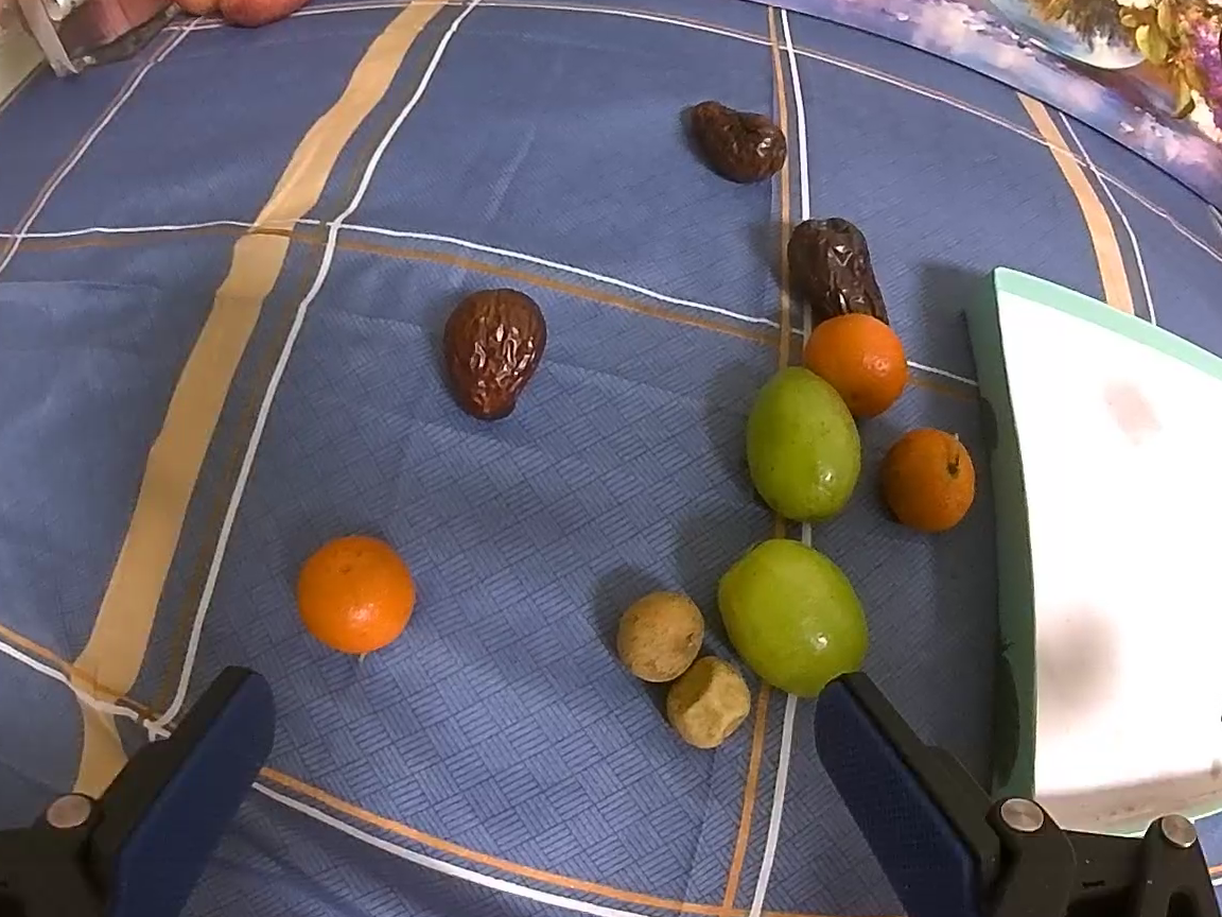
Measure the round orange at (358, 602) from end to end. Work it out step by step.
Real size ≈ 3.3 cm
Opposite edges: (329, 543), (380, 646)
Apparent size = √((380 - 329)² + (646 - 543)²) = 115 px
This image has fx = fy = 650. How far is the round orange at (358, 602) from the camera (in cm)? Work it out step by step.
Depth = focal length × real size / apparent size = 650 × 3.3 / 115 = 18.7 cm
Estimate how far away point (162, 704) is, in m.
0.18
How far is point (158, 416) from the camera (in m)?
0.22
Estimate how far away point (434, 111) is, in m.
0.28
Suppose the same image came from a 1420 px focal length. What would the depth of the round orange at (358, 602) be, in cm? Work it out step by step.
Depth = focal length × real size / apparent size = 1420 × 3.3 / 115 = 40.7 cm
